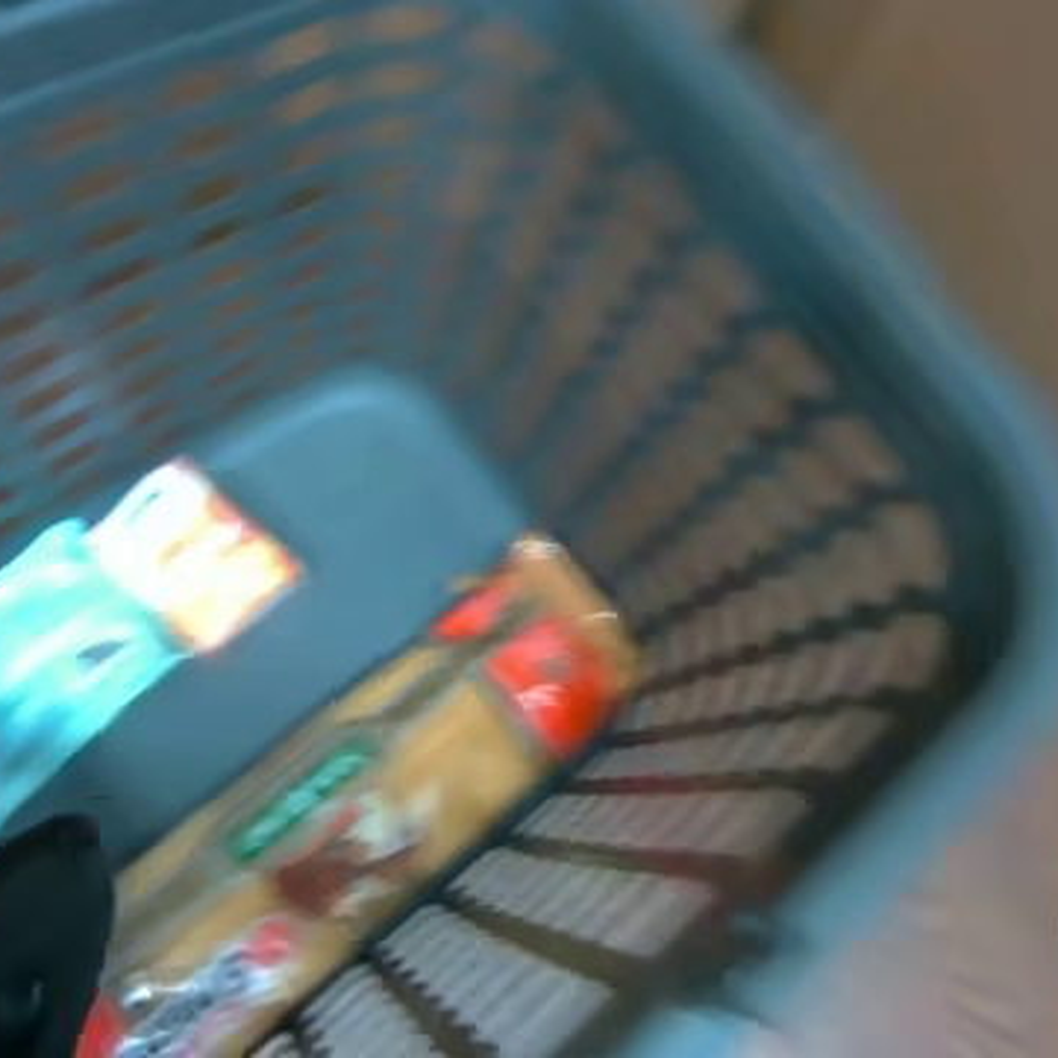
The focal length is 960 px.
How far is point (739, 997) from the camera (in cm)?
19.9
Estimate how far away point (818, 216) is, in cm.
26.8
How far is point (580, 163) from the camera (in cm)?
31.5
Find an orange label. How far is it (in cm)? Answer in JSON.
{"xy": [201, 556], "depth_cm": 41.0}
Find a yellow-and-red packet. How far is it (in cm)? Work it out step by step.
Pixel: (392, 780)
Edges: (275, 751), (410, 902)
Size in the image = √((410 - 275)² + (902 - 751)²) = 203 px
Real size ≈ 8.3 cm
Depth = focal length · real size / size in the image = 960 · 8.3 / 203 = 39.3 cm
